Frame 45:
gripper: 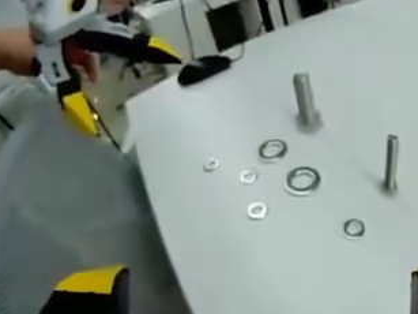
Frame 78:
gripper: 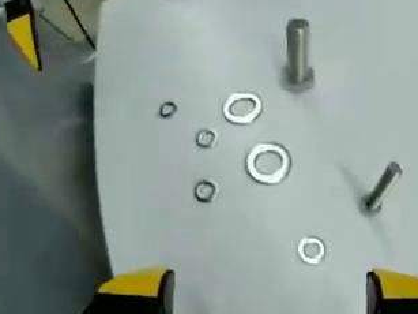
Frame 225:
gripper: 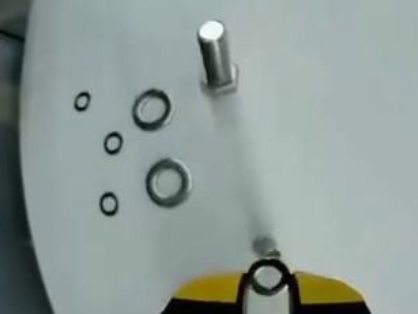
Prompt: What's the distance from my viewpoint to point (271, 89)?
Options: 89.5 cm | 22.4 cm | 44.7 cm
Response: 22.4 cm

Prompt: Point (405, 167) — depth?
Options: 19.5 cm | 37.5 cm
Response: 19.5 cm

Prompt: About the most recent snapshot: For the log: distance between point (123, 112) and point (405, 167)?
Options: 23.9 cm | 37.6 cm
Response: 23.9 cm

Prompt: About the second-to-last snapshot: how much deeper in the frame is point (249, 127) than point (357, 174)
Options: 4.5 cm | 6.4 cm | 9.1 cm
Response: 4.5 cm

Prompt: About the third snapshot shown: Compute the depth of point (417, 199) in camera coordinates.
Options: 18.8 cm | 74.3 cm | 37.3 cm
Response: 18.8 cm

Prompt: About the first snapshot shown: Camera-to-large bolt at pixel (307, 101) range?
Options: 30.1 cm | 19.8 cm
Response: 30.1 cm

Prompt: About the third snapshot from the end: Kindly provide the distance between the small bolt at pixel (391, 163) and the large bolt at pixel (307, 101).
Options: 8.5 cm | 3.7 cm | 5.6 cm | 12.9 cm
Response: 12.9 cm

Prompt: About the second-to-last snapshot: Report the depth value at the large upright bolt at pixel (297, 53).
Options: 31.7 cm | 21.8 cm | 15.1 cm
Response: 21.8 cm

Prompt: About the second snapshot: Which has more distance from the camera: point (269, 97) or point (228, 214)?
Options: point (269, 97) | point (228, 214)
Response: point (269, 97)

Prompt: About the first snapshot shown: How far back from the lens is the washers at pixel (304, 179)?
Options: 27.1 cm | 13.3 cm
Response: 27.1 cm

